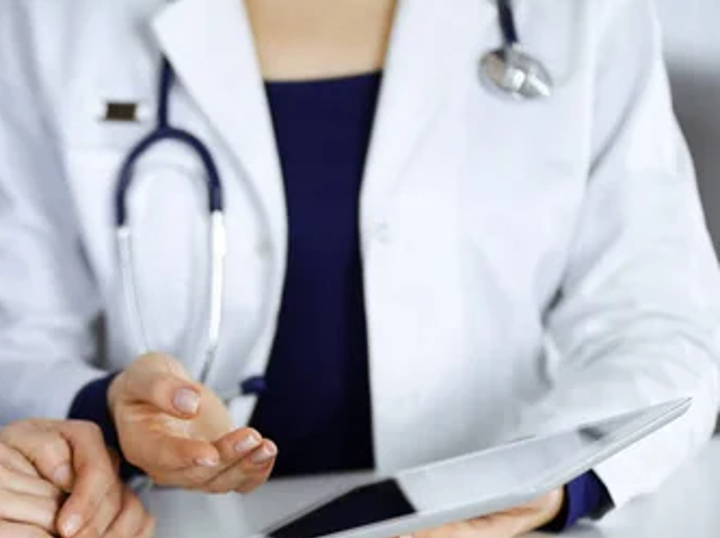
further back: the tablet computer at pixel x=435, y=495 or the navy blue top at pixel x=327, y=294 = The navy blue top.
